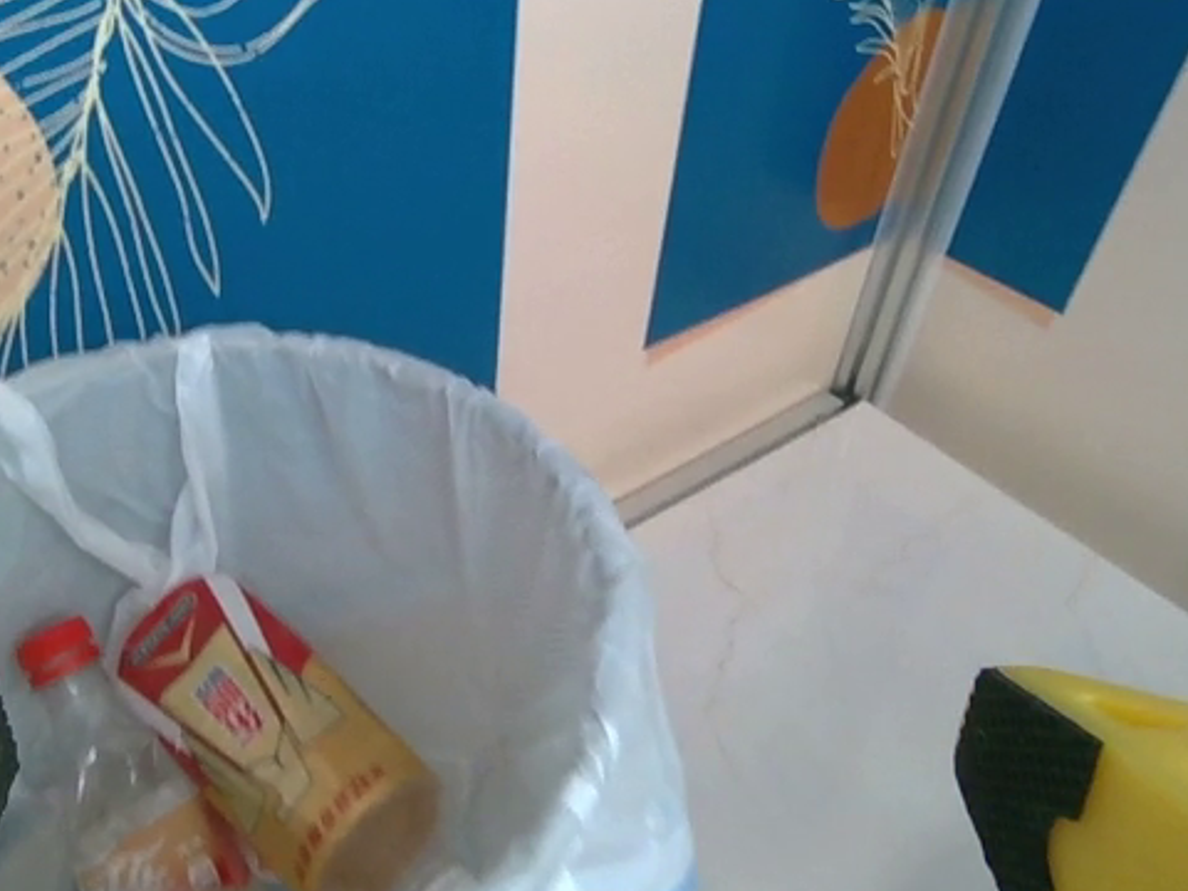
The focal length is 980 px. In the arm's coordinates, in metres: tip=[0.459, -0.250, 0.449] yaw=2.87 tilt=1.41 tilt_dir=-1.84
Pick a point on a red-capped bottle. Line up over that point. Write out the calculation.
Red-capped bottle: pixel (115, 817)
Going straight down, the gripper lands: below the image
Error right in the image ~ -0.137 m
Error up in the image ~ 0.152 m
Image right, in the arm's axes = (cos(yaw), sin(yaw)) = (cos(2.87), sin(2.87)) = (-0.963, 0.268)
Image up, in the arm's axes = (-sin(yaw), cos(yaw)) = (-0.268, -0.963)
Move = error right * image right + error up * image up = -0.137 * (-0.963, 0.268) + 0.152 * (-0.268, -0.963) = (0.091, -0.183) m
New position = tip + move = (0.459, -0.250) + (0.091, -0.183) = (0.550, -0.433) m
Length of the move = sqrt(0.091**2 + (-0.183)**2) = 0.204 m
Lined up before the move (within 0.02 m)? 0.204 >= 0.02, so no
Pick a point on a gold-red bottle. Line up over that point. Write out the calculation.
Gold-red bottle: pixel (266, 743)
Going straight down, the gripper lands: below the image
Error right in the image ~ -0.073 m
Error up in the image ~ 0.157 m
Image right, in the arm's axes = (cos(yaw), sin(yaw)) = (cos(2.87), sin(2.87)) = (-0.963, 0.268)
Image up, in the arm's axes = (-sin(yaw), cos(yaw)) = (-0.268, -0.963)
Move = error right * image right + error up * image up = -0.073 * (-0.963, 0.268) + 0.157 * (-0.268, -0.963) = (0.028, -0.171) m
New position = tip + move = (0.459, -0.250) + (0.028, -0.171) = (0.487, -0.421) m
Length of the move = sqrt(0.028**2 + (-0.171)**2) = 0.173 m
Lined up before the move (within 0.02 m)? 0.173 >= 0.02, so no
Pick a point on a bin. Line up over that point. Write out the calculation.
Bin: pixel (486, 580)
Going straight down, the gripper lands: below the image
Error right in the image ~ 0.010 m
Error up in the image ~ 0.206 m
Image right, in the arm's axes = (cos(yaw), sin(yaw)) = (cos(2.87), sin(2.87)) = (-0.963, 0.268)
Image up, in the arm's axes = (-sin(yaw), cos(yaw)) = (-0.268, -0.963)
Move = error right * image right + error up * image up = 0.010 * (-0.963, 0.268) + 0.206 * (-0.268, -0.963) = (-0.065, -0.196) m
New position = tip + move = (0.459, -0.250) + (-0.065, -0.196) = (0.394, -0.446) m
Length of the move = sqrt((-0.065)**2 + (-0.196)**2) = 0.206 m
Lined up before the move (within 0.02 m)? 0.206 >= 0.02, so no
